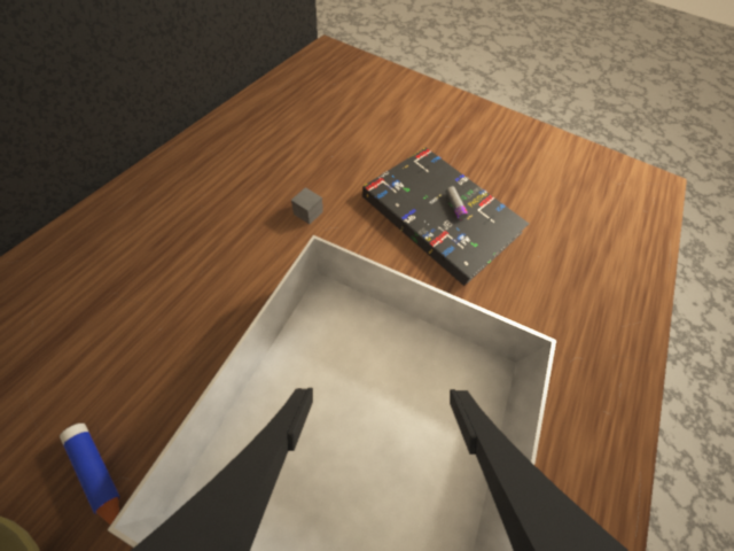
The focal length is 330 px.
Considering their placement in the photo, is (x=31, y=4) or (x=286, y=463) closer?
(x=286, y=463)

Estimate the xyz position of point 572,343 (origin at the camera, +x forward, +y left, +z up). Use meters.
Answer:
(0.408, -0.254, -0.084)

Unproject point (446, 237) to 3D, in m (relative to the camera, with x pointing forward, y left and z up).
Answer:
(0.448, -0.108, 0.052)

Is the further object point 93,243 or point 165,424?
point 93,243

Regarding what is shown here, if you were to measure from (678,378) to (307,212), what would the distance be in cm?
156.5

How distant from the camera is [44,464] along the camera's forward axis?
0.31 meters

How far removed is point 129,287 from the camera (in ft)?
1.31

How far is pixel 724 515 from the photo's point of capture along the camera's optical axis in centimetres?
103.5

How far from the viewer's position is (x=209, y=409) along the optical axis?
29.2 centimetres

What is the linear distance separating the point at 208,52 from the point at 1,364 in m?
0.51

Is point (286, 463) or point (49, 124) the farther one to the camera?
point (49, 124)

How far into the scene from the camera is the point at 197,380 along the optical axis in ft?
1.16

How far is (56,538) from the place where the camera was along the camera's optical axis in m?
0.28

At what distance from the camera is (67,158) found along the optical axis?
44.2 centimetres

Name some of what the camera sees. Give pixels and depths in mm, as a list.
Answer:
- battery (457, 202): 462 mm
- block (307, 206): 446 mm
- bin (364, 413): 347 mm
- book (436, 217): 463 mm
- marker (91, 472): 292 mm

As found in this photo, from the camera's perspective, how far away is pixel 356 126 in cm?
58.2

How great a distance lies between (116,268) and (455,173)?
0.48 m

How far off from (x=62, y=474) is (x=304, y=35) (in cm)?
82.8
